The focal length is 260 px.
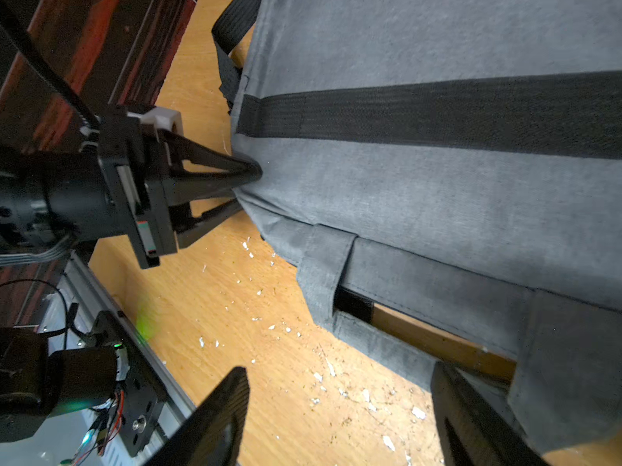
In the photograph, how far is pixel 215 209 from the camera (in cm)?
23.9

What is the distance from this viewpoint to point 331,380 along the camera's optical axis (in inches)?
8.27

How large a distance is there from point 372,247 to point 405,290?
0.103 feet

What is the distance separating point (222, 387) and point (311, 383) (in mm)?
153

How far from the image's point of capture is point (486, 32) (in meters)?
0.14

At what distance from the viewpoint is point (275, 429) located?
0.23 meters

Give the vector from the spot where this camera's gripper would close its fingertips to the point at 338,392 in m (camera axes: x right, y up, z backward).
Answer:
(0.014, -0.067, -0.109)

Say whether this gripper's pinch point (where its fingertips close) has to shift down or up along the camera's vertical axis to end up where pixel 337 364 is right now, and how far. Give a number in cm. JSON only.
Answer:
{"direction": "down", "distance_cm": 4.8}

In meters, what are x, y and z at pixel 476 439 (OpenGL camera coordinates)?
(0.040, -0.046, -0.060)

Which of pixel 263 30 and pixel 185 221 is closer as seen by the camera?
pixel 185 221

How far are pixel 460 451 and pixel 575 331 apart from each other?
8.8 centimetres

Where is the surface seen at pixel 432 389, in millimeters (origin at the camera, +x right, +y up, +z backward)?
(43, -52, -90)

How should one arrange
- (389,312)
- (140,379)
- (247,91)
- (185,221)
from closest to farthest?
1. (389,312)
2. (185,221)
3. (247,91)
4. (140,379)

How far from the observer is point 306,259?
0.19 m

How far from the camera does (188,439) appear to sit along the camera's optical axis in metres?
0.07

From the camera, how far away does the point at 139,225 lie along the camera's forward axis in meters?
0.19

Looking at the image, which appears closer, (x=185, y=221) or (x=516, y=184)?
(x=516, y=184)

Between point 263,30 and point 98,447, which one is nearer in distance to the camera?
point 263,30

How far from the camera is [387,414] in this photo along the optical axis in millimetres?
181

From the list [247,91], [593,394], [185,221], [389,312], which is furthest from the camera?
[247,91]

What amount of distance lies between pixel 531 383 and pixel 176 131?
10.17 inches

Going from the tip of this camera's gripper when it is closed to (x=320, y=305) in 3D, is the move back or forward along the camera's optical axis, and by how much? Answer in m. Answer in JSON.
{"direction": "forward", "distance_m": 0.090}

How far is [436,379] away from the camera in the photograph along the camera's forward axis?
0.08 meters

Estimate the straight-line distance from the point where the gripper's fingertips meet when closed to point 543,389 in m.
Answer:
0.10

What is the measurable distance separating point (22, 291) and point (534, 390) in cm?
76.0

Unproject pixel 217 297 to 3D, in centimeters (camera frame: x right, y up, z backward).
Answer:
(-10.5, -6.8, -30.7)

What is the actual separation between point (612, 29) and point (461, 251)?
11.2 cm
